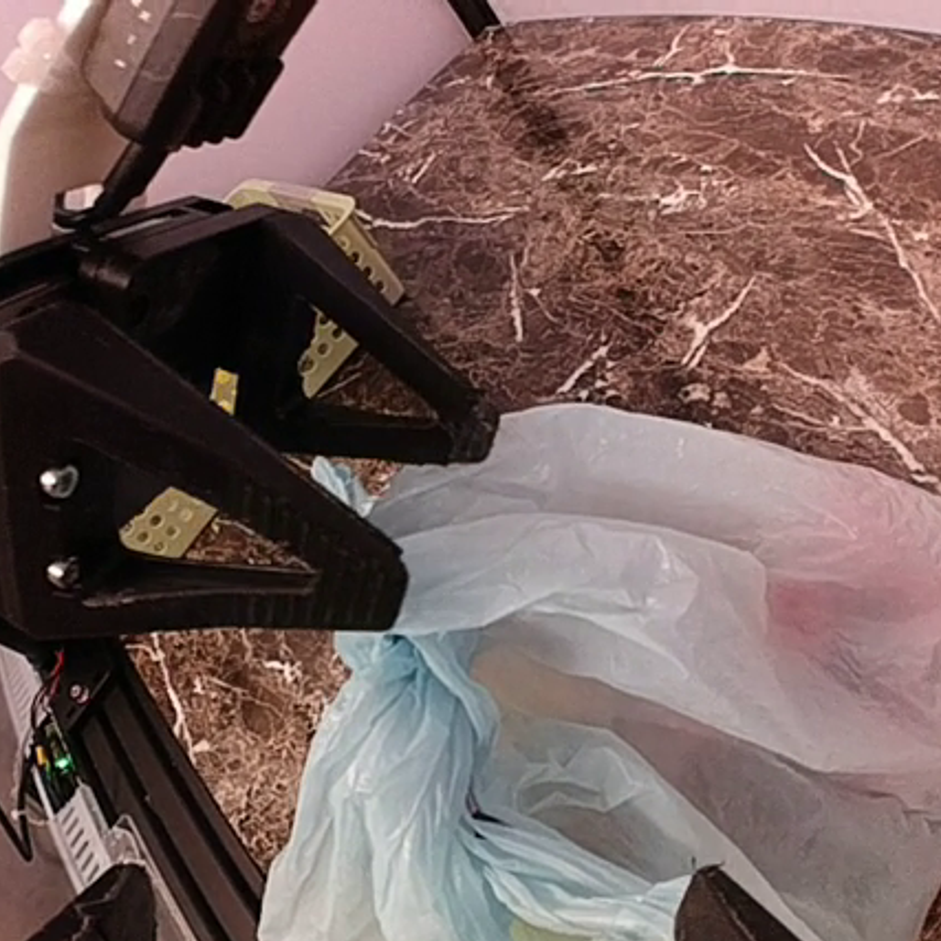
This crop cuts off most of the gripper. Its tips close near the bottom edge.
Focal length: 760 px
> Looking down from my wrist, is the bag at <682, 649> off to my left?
No.
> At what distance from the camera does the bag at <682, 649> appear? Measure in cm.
Roughly 15.4 centimetres.
